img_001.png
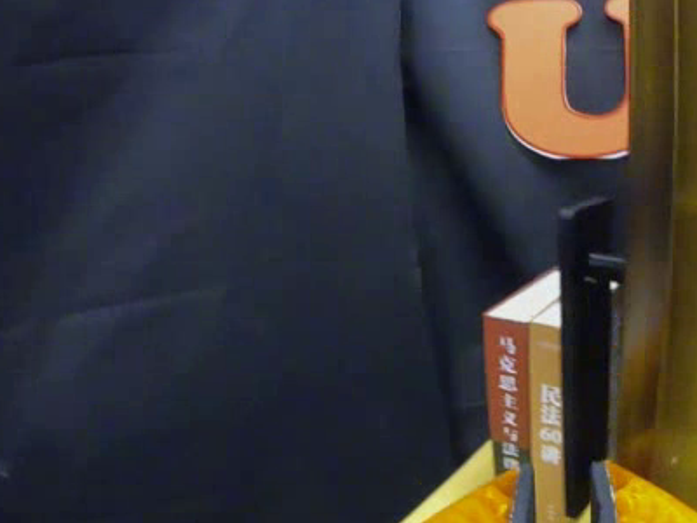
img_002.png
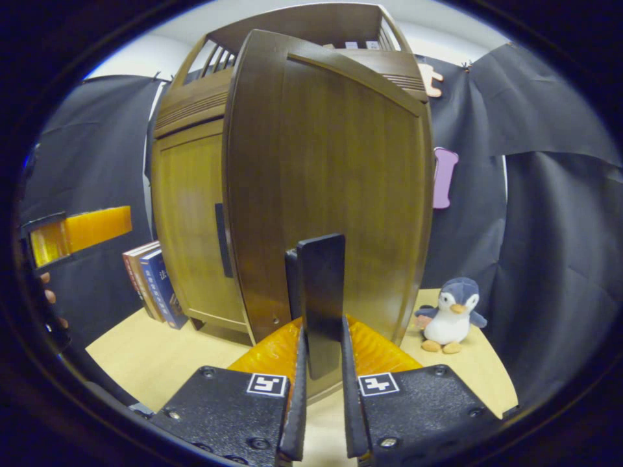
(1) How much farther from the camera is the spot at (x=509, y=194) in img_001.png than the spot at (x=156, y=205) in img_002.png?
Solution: 480 mm.
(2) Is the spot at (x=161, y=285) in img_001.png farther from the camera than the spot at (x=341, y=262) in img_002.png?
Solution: Yes.
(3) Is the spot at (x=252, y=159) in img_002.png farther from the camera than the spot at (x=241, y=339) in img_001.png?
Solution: No.
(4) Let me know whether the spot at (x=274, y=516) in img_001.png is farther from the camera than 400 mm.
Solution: Yes.
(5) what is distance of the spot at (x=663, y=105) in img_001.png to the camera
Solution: 115 mm.
